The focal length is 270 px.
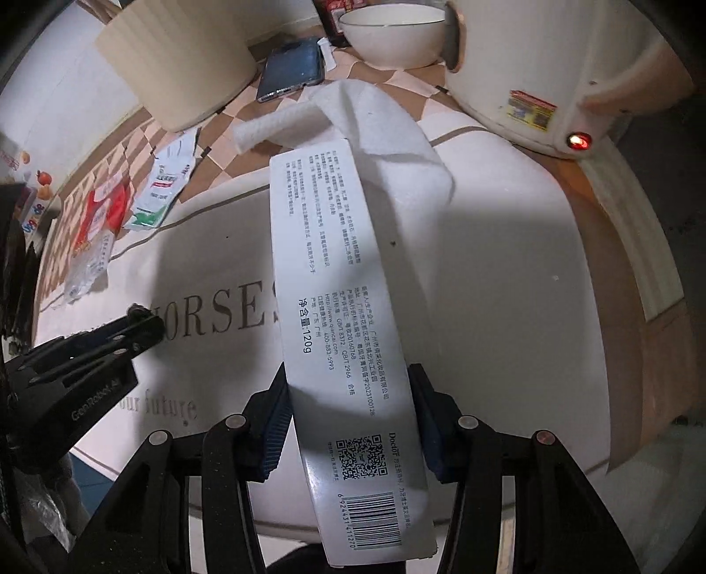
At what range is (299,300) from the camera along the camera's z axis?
0.342ft

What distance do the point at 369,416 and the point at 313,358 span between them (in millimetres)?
29

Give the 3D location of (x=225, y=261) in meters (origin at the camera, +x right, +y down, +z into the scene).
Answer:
(-0.080, -0.025, 0.158)

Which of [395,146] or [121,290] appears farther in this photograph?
[121,290]

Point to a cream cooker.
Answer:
[551,66]

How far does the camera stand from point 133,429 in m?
0.15

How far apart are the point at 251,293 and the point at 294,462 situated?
9.5 centimetres

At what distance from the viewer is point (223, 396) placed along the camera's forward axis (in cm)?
13.6

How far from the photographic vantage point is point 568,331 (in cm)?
10.5

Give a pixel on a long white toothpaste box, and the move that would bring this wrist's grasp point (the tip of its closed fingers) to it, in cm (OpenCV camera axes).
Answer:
[326, 247], offset (-1.1, -5.9, -1.8)

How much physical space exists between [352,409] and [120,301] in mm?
230

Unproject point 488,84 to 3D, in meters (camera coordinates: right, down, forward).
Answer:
(0.084, -0.131, 0.111)

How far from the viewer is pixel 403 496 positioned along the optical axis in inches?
3.11

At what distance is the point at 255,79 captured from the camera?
228mm

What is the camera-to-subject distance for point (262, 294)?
0.478 ft

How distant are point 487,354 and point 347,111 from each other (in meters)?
0.17

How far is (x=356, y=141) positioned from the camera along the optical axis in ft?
0.49

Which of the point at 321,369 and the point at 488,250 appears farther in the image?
the point at 488,250
